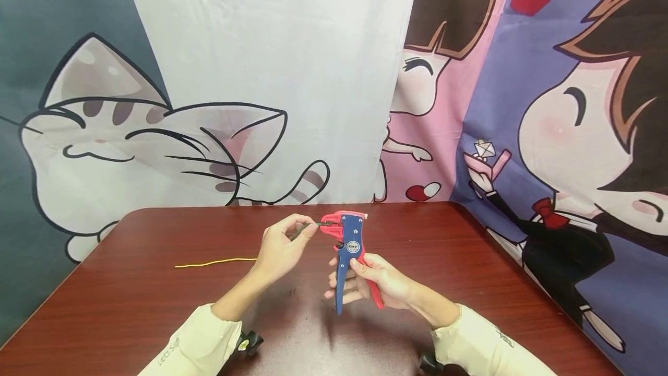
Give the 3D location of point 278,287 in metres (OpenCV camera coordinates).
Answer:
(-0.118, 0.226, 0.504)

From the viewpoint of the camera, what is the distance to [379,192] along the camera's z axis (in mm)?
765

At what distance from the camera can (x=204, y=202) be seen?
27.37 inches

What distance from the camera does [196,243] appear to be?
1.969 feet

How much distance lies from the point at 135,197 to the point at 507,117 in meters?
0.941

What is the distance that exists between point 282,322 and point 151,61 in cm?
60.4

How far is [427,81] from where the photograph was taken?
580mm

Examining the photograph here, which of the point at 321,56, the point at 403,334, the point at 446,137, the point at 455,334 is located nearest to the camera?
the point at 455,334

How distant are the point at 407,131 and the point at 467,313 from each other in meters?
0.481

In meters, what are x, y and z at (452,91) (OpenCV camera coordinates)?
(0.288, -0.266, 0.601)

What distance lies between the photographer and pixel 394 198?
786 millimetres

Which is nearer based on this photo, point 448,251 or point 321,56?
point 321,56

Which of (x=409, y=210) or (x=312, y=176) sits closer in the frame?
(x=312, y=176)

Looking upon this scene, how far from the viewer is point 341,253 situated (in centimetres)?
37.6

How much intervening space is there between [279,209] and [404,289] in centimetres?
48.0

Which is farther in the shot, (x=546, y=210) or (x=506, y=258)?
(x=506, y=258)

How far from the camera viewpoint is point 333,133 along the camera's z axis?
2.010 feet

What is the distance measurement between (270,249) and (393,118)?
0.472 meters

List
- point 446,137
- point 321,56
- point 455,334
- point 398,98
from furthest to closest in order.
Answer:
point 446,137 → point 398,98 → point 321,56 → point 455,334

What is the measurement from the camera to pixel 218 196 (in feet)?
2.271

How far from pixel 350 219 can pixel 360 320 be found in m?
0.236

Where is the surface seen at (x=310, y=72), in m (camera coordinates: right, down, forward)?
(-0.054, -0.274, 0.519)

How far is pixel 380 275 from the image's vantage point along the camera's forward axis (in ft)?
1.141
